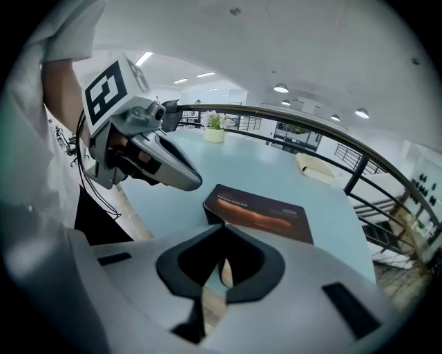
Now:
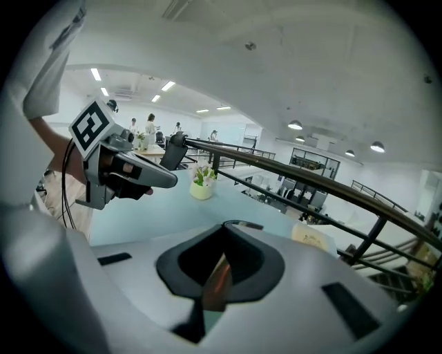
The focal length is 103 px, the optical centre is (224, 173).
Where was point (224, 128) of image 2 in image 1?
[206, 97]
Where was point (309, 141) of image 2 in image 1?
[294, 105]
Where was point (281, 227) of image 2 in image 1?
[288, 156]
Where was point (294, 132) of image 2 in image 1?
[280, 95]
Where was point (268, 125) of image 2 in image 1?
[253, 89]
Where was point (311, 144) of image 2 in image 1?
[297, 108]
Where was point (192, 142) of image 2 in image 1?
[185, 105]
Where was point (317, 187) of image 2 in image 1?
[309, 129]
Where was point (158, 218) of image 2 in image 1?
[189, 155]
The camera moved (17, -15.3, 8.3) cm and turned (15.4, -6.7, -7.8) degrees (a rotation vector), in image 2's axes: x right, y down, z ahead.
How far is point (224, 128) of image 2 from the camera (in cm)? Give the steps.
In image 1: (206, 97)
Lens distortion: too large to triangulate
Estimated depth ≈ 604.2 cm
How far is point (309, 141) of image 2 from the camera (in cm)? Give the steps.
In image 1: (294, 105)
Lens distortion: too large to triangulate
Estimated depth ≈ 510.7 cm
